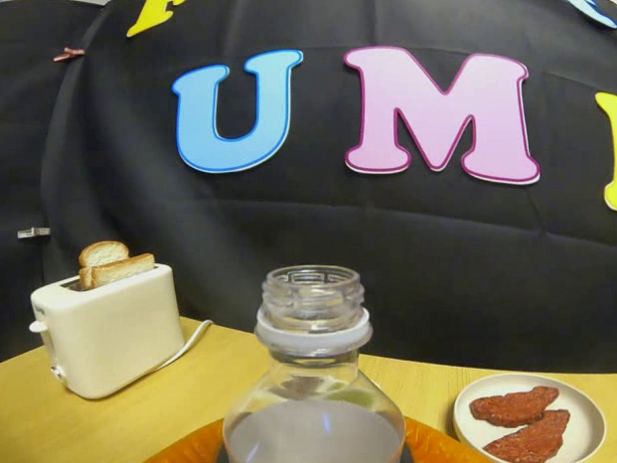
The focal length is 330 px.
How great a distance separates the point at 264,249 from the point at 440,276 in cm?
32.7

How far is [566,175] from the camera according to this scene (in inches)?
17.32

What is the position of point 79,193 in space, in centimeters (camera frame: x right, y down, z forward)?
(-67.0, -16.3, 78.8)

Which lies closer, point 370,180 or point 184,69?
point 370,180

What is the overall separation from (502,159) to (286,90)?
0.419 m

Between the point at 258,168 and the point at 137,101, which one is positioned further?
the point at 137,101

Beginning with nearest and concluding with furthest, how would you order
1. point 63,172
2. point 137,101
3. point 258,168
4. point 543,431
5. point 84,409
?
point 543,431 → point 84,409 → point 258,168 → point 137,101 → point 63,172

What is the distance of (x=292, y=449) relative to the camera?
0.227ft

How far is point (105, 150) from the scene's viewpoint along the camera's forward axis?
744 millimetres

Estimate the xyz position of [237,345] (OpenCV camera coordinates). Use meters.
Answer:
(-0.120, 0.214, 0.503)

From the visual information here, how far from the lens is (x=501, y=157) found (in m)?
0.478

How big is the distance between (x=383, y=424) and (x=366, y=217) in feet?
1.614

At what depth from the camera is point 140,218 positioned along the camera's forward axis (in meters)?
0.709

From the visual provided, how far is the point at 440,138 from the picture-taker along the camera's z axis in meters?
0.509

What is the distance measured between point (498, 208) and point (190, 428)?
579mm

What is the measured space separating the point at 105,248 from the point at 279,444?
0.457 metres

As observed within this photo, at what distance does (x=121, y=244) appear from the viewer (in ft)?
1.482

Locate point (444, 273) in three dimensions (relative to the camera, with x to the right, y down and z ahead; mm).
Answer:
(233, 77, 519)

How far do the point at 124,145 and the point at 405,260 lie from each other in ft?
2.416

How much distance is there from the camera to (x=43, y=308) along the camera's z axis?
290 mm

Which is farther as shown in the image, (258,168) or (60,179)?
(60,179)

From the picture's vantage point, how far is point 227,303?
64.8 centimetres

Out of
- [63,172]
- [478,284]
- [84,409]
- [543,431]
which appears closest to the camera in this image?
[543,431]
